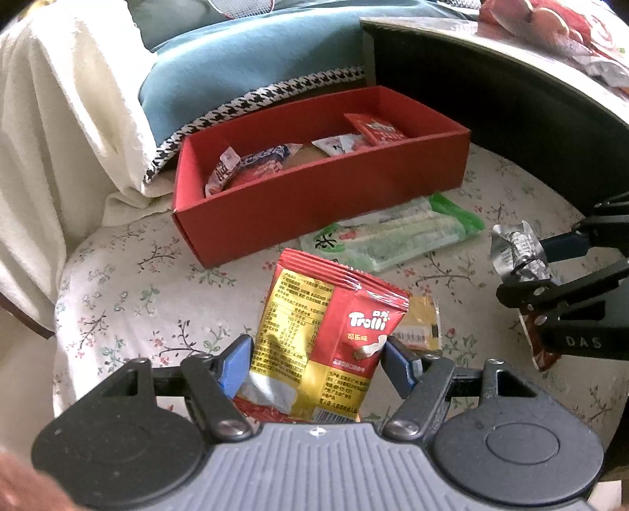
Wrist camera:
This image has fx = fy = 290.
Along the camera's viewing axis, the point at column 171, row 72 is 0.28 m out.
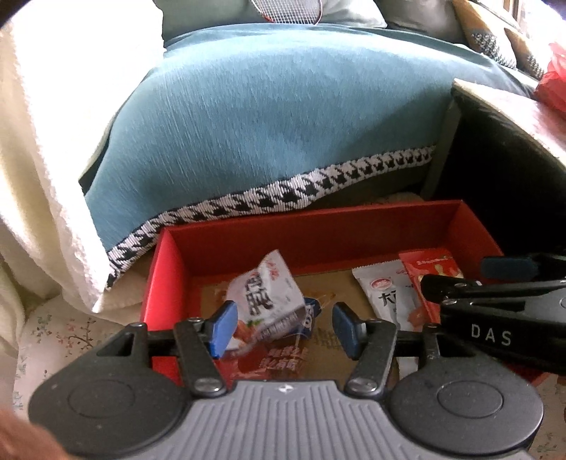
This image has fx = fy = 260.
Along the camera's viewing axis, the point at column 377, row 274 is 0.24 m out.
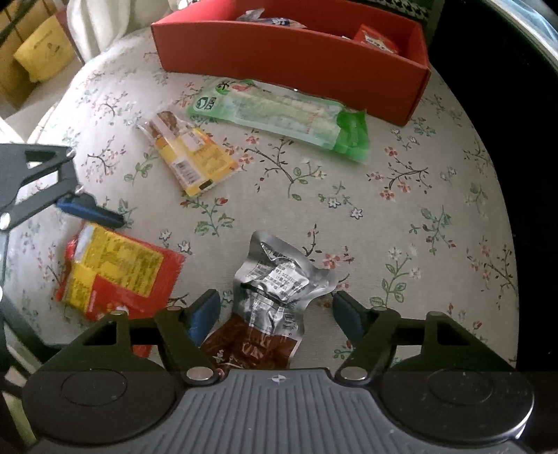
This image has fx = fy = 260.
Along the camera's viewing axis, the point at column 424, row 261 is 0.16 m out.
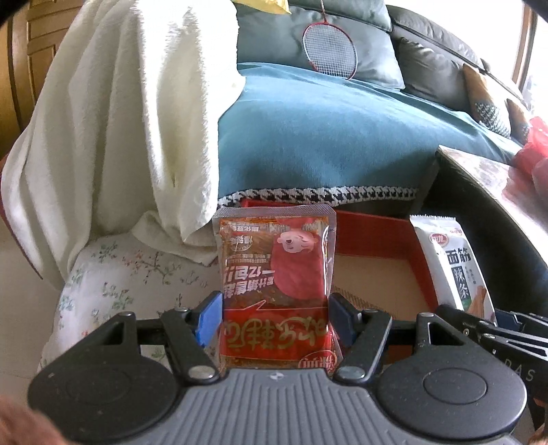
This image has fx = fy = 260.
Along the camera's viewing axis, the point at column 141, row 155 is 0.25 m out.
